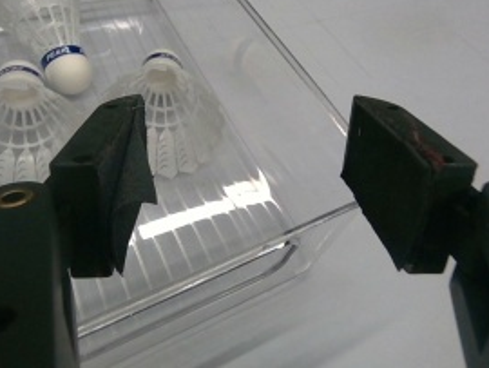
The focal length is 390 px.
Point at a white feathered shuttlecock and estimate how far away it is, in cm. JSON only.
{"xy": [2, 136], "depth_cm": 21.4}
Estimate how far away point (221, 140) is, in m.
0.241
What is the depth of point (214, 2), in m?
0.326
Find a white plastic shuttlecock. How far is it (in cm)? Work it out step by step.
Location: (183, 118)
Endpoints: (141, 67), (202, 164)
Apparent size = sqrt((202 - 141)^2 + (164 - 67)^2) = 115 px
Real size ≈ 6.6 cm
Distance = focal length * real size / apparent size = 390 * 6.6 / 115 = 22.4 cm
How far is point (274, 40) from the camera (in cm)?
30.4
